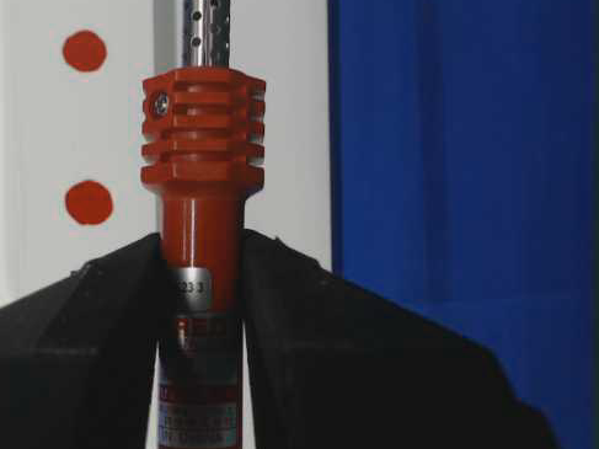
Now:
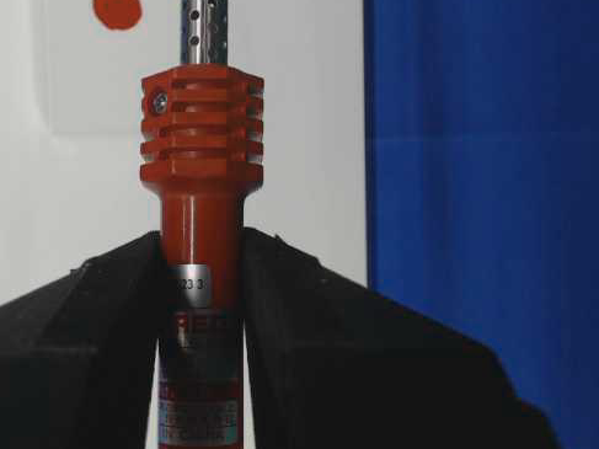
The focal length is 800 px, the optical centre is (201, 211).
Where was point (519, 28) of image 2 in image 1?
[487, 180]
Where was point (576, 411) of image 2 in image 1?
out of view
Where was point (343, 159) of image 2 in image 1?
hidden
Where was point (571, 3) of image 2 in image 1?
[537, 155]
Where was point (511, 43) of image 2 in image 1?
[478, 194]
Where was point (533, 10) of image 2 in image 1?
[500, 162]
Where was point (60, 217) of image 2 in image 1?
hidden
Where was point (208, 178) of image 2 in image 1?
moved
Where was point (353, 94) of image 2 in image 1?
[324, 246]
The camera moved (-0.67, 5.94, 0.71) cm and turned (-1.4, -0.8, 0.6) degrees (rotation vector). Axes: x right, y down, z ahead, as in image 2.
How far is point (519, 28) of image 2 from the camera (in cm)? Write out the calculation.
Match in image 1: (487, 180)
Lens distortion: small
With the camera's turn undone = (487, 180) rotated by (1.4, 0.8, -0.6) degrees = (500, 157)
Shift in y = 157 - 28 = 129 px
Pixels from centre = 157 - 211 = -54 px
Depth = (focal length * move down - pixels from centre * move ahead) / shift = (800 * 5.94 - (-54) * 0.71) / 129 = (4752 - (-38.34)) / 129 = 4790.34 / 129 = 37.1 cm
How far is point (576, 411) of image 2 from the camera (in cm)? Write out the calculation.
Match in image 1: out of view, so can't triangulate
Depth ≈ 40.8 cm
